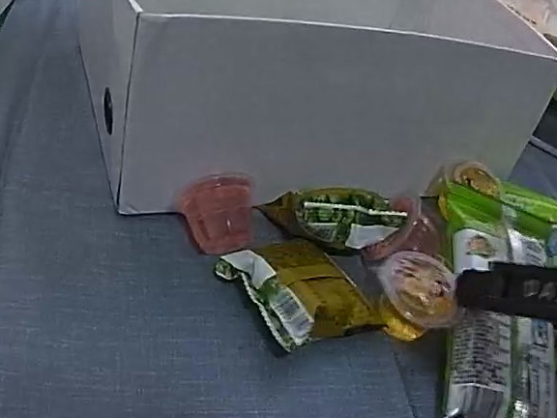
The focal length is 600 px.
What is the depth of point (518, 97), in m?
0.336
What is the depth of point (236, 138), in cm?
30.8
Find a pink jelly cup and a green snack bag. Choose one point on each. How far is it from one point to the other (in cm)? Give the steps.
Pink jelly cup: pixel (219, 207), depth ≈ 30.8 cm
Green snack bag: pixel (342, 220), depth ≈ 31.2 cm
Difference in the image plane ≈ 6.7 cm
Depth difference = 31.2 − 30.8 = 0.4 cm
Straight-line distance = √(difference in the image plane² + depth difference²) = √(6.7² + 0.4²) = 6.7 cm
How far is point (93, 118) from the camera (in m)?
0.389
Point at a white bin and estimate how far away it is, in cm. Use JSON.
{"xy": [283, 54], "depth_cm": 27.5}
